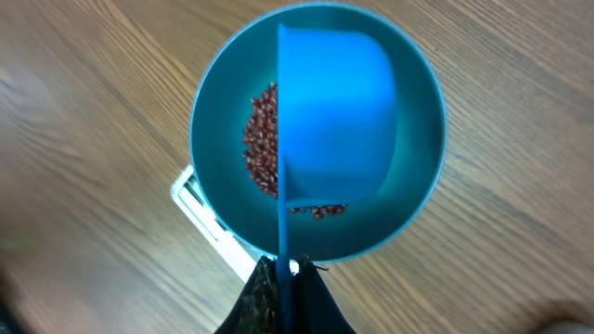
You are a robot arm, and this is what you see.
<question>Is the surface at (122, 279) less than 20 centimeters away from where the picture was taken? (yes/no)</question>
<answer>no</answer>
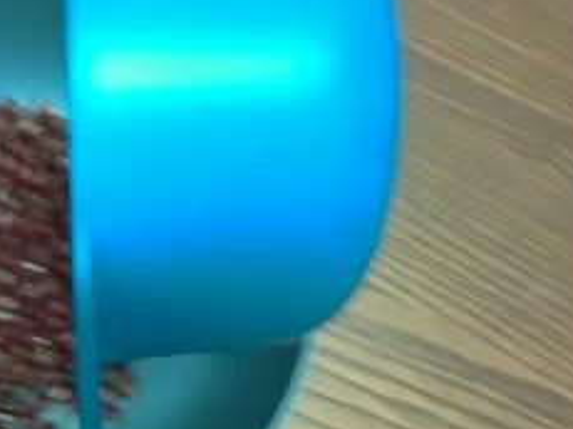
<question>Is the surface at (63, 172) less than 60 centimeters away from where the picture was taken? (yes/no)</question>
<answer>yes</answer>
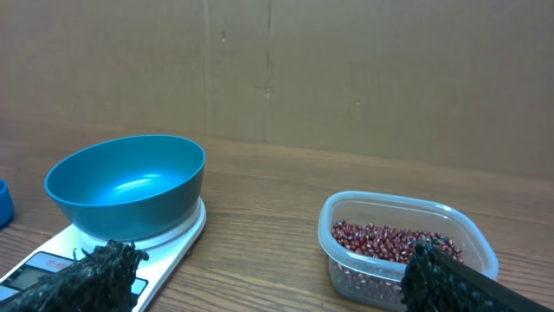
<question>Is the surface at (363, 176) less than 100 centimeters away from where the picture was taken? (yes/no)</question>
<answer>yes</answer>
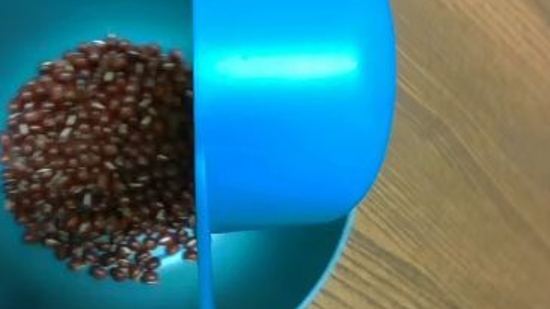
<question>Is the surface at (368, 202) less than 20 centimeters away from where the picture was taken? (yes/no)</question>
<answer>no</answer>
